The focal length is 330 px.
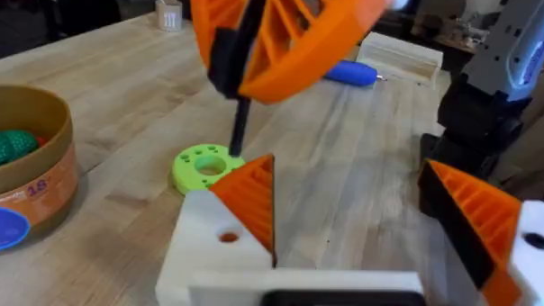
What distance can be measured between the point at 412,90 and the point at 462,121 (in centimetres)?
34.4

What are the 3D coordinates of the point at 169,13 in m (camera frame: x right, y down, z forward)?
(-0.231, -0.316, 0.739)

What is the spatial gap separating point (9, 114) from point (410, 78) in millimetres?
756

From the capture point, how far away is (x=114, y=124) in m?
0.458

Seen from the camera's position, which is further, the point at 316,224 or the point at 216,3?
the point at 316,224

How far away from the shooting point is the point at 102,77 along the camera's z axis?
55.2 cm

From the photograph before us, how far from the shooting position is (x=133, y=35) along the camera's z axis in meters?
0.714

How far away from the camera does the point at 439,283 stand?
1.125 feet

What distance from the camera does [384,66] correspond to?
2.602ft

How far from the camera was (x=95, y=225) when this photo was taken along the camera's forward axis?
1.065ft

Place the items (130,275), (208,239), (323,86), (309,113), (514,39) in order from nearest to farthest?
(208,239)
(130,275)
(514,39)
(309,113)
(323,86)

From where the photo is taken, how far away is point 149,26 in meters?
0.771

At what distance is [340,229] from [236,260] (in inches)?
11.54

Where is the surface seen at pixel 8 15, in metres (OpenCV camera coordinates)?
(-2.072, -1.080, 2.567)

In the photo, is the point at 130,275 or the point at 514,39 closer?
the point at 130,275

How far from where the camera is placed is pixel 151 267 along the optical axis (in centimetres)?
29.9

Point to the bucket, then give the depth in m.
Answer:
(38,182), 0.269 m

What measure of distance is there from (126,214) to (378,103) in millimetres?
506
